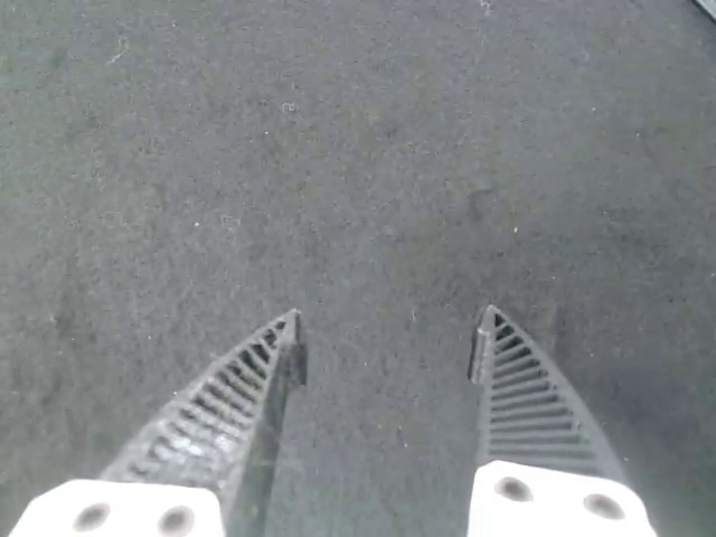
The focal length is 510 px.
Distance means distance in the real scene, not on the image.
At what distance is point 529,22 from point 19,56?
0.789 ft

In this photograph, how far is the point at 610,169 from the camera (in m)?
0.18

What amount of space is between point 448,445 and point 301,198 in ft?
0.34

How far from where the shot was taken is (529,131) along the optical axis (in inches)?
7.34

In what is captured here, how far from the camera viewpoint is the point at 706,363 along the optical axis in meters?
0.15

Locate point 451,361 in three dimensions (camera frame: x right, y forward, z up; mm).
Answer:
(34, 171, -34)

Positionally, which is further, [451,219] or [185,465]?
[451,219]

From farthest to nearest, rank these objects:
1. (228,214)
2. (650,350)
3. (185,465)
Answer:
(228,214), (650,350), (185,465)

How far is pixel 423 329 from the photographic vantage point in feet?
0.58

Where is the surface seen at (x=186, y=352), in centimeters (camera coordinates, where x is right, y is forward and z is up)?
(-6.3, 19.3, -3.5)

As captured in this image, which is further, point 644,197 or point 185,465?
point 644,197

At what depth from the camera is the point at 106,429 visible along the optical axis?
192mm

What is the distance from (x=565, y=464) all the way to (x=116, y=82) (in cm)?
23.6

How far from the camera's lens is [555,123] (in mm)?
185

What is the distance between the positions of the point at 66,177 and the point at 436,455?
0.19 metres

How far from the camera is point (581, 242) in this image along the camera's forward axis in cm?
17.3

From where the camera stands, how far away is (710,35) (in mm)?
181

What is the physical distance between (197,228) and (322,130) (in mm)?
64

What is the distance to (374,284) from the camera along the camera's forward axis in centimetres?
18.4

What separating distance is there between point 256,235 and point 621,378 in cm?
13.6

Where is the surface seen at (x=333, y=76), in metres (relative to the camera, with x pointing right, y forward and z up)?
(-0.007, 0.210, 0.076)

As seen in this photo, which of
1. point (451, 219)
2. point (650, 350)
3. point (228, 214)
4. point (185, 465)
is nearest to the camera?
point (185, 465)

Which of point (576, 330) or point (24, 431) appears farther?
point (24, 431)
